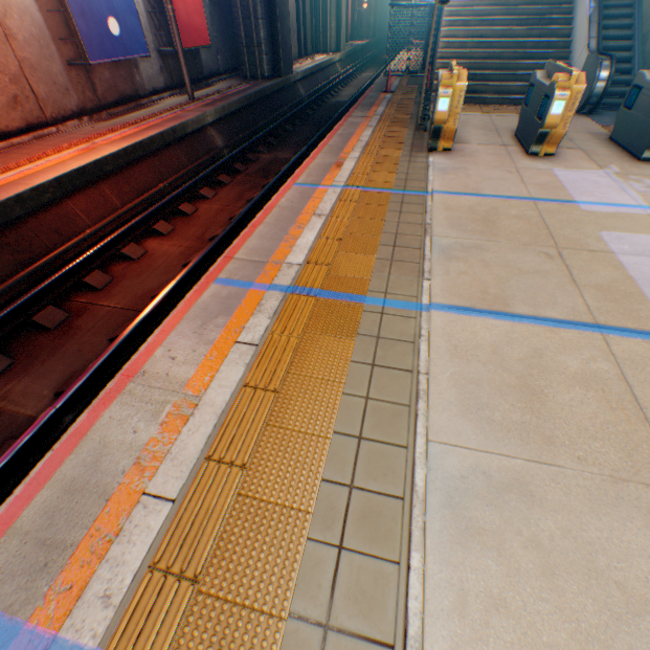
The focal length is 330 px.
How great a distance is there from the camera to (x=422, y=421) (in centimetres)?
246

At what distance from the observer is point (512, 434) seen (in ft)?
7.68

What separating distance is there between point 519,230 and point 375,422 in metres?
3.65

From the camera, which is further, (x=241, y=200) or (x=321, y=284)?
(x=241, y=200)

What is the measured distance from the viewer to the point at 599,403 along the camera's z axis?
8.26ft

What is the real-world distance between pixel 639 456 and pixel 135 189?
992 centimetres

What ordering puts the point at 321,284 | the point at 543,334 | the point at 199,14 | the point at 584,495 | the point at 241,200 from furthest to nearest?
the point at 199,14 → the point at 241,200 → the point at 321,284 → the point at 543,334 → the point at 584,495

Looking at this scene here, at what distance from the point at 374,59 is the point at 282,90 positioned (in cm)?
2403

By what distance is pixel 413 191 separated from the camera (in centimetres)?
568

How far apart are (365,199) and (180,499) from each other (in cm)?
484

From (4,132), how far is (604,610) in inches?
488

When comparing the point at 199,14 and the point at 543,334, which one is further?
the point at 199,14

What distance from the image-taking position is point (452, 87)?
6319 millimetres

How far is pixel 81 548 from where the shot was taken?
1.90 meters

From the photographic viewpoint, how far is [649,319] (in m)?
3.19

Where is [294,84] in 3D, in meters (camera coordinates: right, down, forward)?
(-1.62, -12.75, 17.83)

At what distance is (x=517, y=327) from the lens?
3.14 meters

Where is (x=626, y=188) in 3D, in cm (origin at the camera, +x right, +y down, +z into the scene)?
(496, -224, 554)

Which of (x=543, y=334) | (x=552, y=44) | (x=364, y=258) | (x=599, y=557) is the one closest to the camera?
(x=599, y=557)

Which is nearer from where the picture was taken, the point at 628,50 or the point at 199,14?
the point at 628,50

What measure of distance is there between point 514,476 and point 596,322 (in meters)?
1.97

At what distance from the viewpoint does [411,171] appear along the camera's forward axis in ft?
21.0

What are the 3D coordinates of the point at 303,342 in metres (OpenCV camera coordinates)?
(-0.20, 0.17, 3.07)
